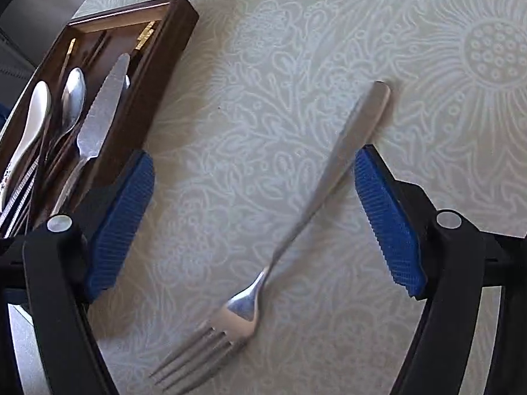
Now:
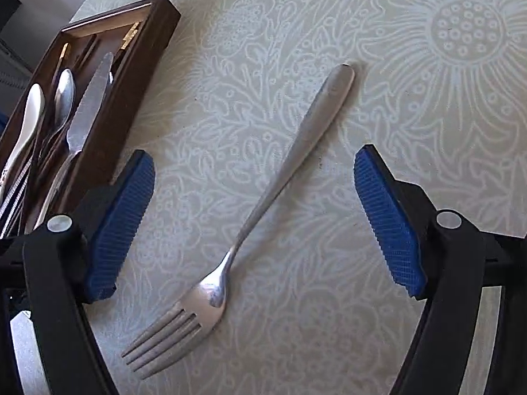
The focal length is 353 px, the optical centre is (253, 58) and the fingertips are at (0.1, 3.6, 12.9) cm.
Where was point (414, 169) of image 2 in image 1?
[449, 190]
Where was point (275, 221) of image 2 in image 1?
[310, 240]
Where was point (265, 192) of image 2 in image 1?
[300, 211]
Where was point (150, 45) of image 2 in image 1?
[169, 47]
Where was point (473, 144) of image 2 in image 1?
[504, 167]
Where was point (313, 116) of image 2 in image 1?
[348, 134]
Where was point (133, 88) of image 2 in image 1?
[151, 92]
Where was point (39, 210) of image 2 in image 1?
[48, 215]
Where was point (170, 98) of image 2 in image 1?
[190, 105]
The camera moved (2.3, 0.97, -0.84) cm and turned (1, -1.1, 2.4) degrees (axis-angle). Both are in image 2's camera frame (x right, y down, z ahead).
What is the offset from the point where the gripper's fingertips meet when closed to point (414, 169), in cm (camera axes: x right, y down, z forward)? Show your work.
In image 1: (449, 190)
Lens distortion: too large to triangulate
Depth ≈ 14.2 cm
Right of the camera ≈ 7.3 cm
Down from the camera ≈ 5.0 cm
From the fingertips = (right, down, depth) − fingertips = (7.3, 5.0, 14.2) − (0.1, 3.6, 12.9) = (7.2, 1.4, 1.3) cm
Is that point where the fingertips would close? no
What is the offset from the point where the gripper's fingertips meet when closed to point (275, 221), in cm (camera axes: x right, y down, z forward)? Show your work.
In image 1: (310, 240)
Lens distortion: too large to triangulate
Depth ≈ 15.8 cm
Right of the camera ≈ 1.1 cm
Down from the camera ≈ 7.9 cm
From the fingertips = (right, down, depth) − fingertips = (1.1, 7.9, 15.8) − (0.1, 3.6, 12.9) = (1.0, 4.3, 2.9) cm
Is that point where the fingertips would close? no
